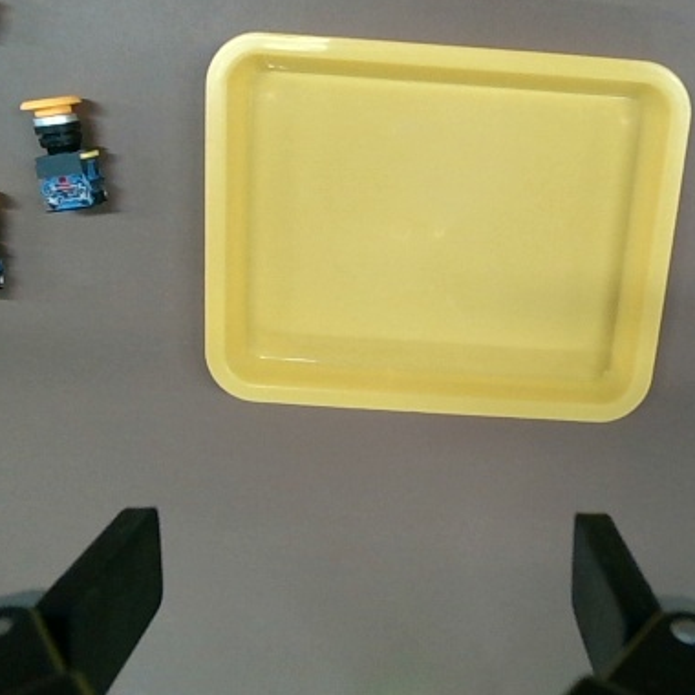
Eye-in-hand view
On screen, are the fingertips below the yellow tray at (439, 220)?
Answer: yes
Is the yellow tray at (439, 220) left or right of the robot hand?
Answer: right
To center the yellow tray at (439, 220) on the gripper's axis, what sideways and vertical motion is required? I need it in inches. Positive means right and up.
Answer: (1.1, 2.2)
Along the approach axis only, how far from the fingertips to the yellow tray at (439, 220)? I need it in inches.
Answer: 14.7
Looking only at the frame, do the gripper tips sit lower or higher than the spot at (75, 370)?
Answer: lower
